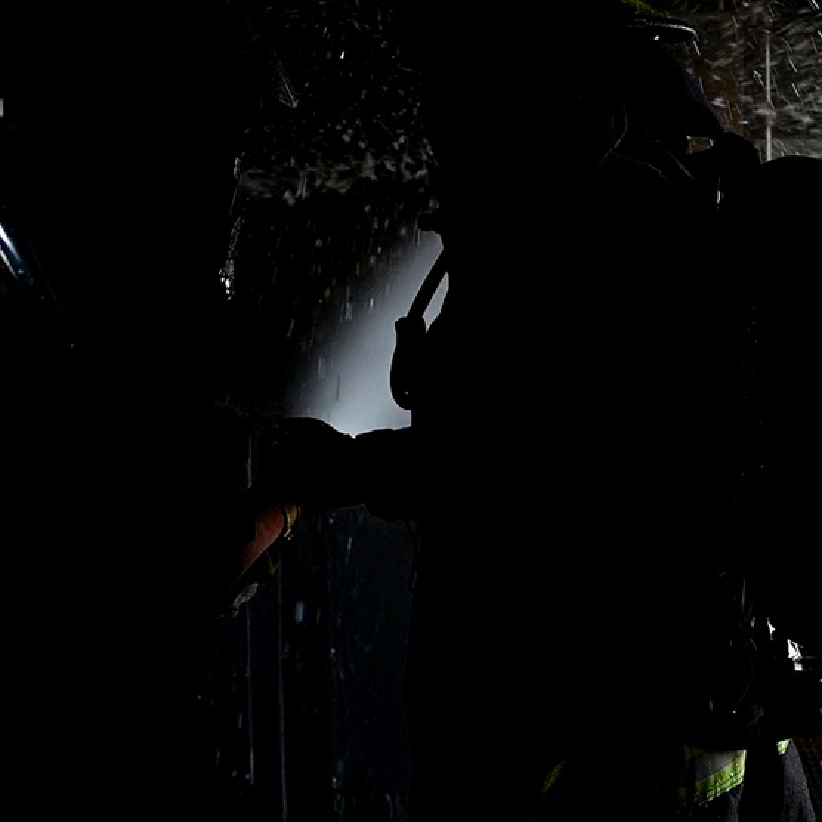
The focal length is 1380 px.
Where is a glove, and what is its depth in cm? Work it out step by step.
Position in the image: (303, 466)
Endpoints: (252, 453), (355, 478)
Apparent span = √((355 − 252)² + (478 − 453)²) = 106 px
Physical span ≈ 12.7 cm
Distance = focal length × physical span ÷ apparent span = 1380 × 12.7 ÷ 106 = 165.3 cm
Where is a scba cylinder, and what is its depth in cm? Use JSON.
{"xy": [816, 405], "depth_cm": 135.4}
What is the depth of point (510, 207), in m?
1.463
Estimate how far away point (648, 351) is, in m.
1.399
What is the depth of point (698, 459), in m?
1.398
